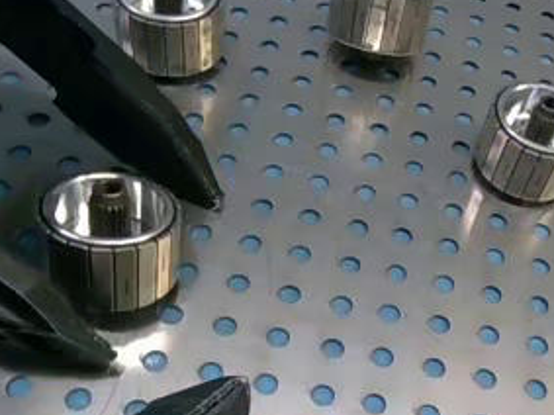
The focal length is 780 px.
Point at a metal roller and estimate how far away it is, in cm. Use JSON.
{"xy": [114, 226], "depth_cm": 21.4}
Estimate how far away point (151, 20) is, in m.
0.250
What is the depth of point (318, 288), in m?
0.236
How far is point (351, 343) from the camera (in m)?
0.228
